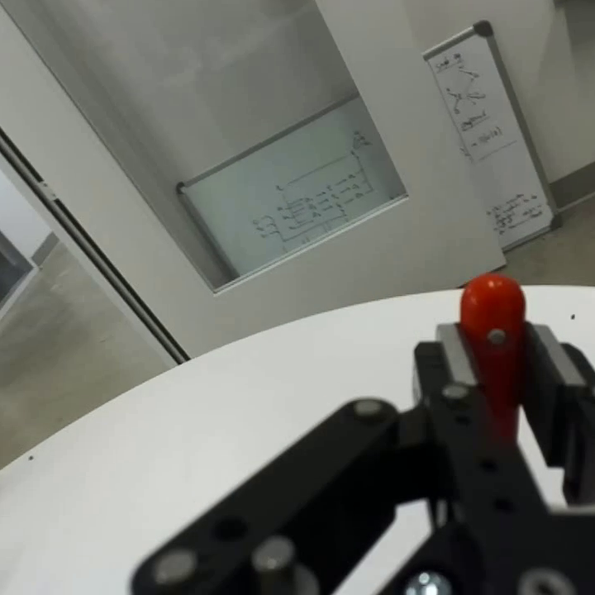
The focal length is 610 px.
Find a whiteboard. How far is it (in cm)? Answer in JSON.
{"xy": [491, 140], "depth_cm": 167.1}
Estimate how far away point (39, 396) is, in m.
2.38
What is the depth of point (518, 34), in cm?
160.8
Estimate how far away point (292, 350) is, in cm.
46.0
